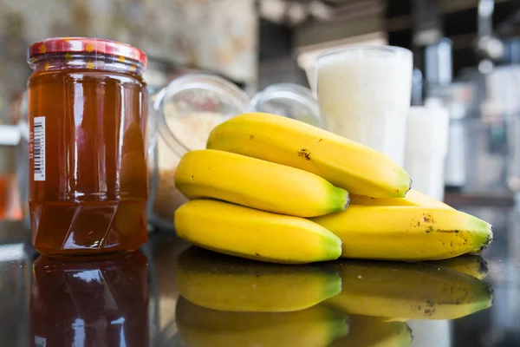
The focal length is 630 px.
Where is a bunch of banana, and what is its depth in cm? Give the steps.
Pixel: (310, 199)
Edge pixels: (178, 173), (490, 232)
Size in pixels = √((490 − 178)² + (232 − 173)²) = 318 px
True size ≈ 20.6 cm
Depth = focal length × true size ÷ size in pixels = 630 × 20.6 ÷ 318 = 40.8 cm
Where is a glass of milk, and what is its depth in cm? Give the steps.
Pixel: (367, 95)
Edge pixels: (346, 48), (401, 165)
Size in pixels = √((401 − 346)² + (165 − 48)²) = 129 px
True size ≈ 11.5 cm
Depth = focal length × true size ÷ size in pixels = 630 × 11.5 ÷ 129 = 56.2 cm
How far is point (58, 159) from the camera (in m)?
0.410
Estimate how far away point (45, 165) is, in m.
0.411
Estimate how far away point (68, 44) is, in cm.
40.0
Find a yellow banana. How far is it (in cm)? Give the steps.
Pixel: (311, 153)
Edge pixels: (216, 127), (410, 182)
Size in pixels = √((410 − 216)² + (182 − 127)²) = 202 px
True size ≈ 13.3 cm
Depth = focal length × true size ÷ size in pixels = 630 × 13.3 ÷ 202 = 41.5 cm
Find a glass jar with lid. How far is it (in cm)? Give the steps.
Pixel: (87, 147)
Edge pixels: (83, 37), (88, 254)
Size in pixels = √((88 − 83)² + (254 − 37)²) = 217 px
True size ≈ 14.2 cm
Depth = focal length × true size ÷ size in pixels = 630 × 14.2 ÷ 217 = 41.2 cm
